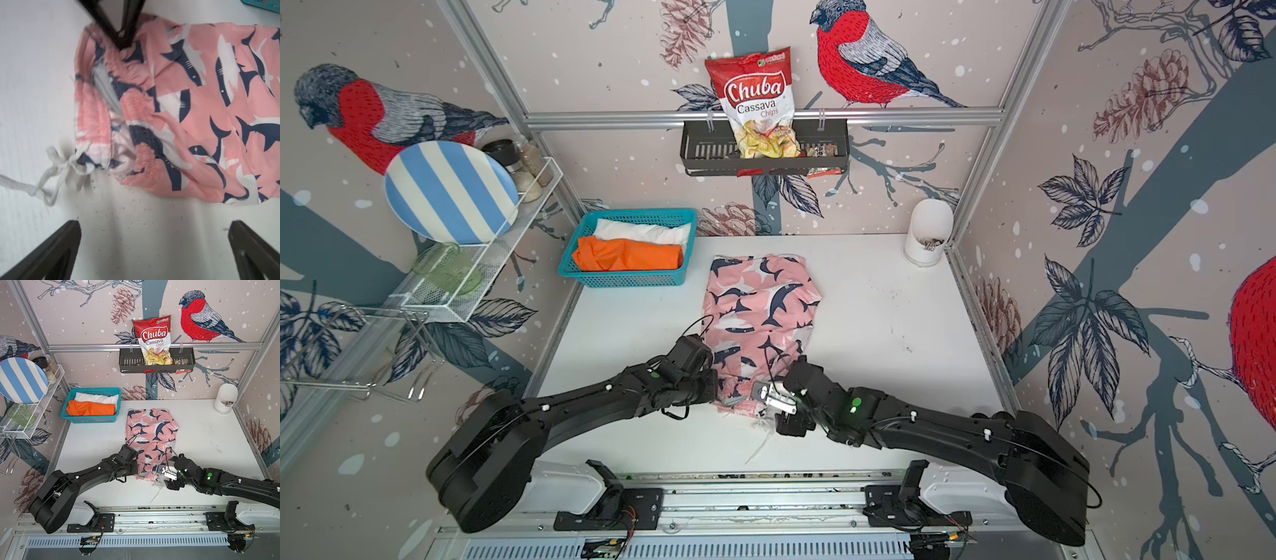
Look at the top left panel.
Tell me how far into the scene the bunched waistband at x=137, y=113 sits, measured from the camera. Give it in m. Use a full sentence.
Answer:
The bunched waistband at x=137, y=113 has a depth from the camera of 0.156m.
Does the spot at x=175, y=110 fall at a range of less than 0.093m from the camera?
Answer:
No.
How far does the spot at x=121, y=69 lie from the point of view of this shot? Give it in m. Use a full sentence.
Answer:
The depth at the spot at x=121, y=69 is 0.170m.
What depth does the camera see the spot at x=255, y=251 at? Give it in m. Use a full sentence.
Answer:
Seen from the camera, the spot at x=255, y=251 lies at a depth of 0.068m.
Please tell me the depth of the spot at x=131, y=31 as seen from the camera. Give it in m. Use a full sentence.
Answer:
The camera sees the spot at x=131, y=31 at a depth of 0.161m.
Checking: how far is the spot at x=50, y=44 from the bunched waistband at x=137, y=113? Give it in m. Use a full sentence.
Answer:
The segment joining the spot at x=50, y=44 and the bunched waistband at x=137, y=113 has a length of 0.113m.
